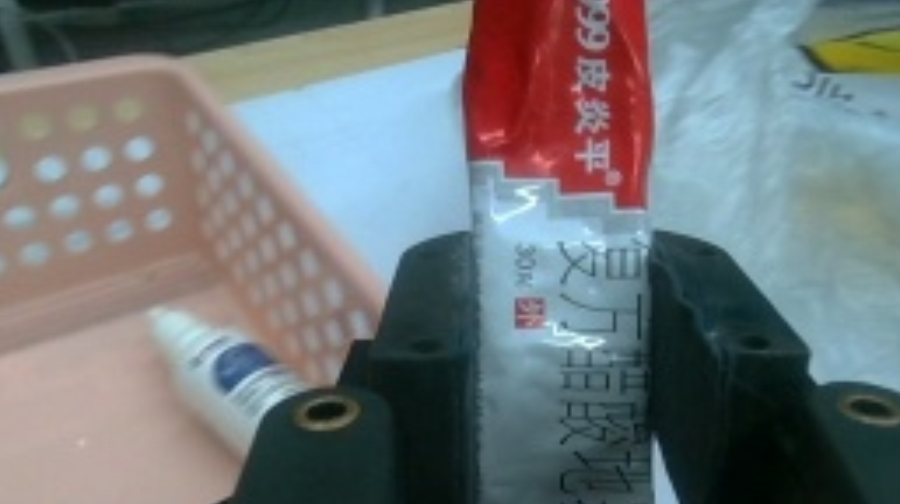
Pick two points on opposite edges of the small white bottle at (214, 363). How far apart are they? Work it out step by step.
Real size ≈ 2.6 cm
Opposite edges: (184, 397), (241, 335)
Apparent size = √((241 − 184)² + (397 − 335)²) = 84 px
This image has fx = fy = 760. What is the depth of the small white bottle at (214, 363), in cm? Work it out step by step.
Depth = focal length × real size ÷ apparent size = 760 × 2.6 ÷ 84 = 23.5 cm
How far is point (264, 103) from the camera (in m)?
0.41
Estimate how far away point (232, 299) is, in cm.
30.1
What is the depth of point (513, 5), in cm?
8.9
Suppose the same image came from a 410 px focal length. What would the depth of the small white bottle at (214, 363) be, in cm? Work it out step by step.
Depth = focal length × real size ÷ apparent size = 410 × 2.6 ÷ 84 = 12.7 cm
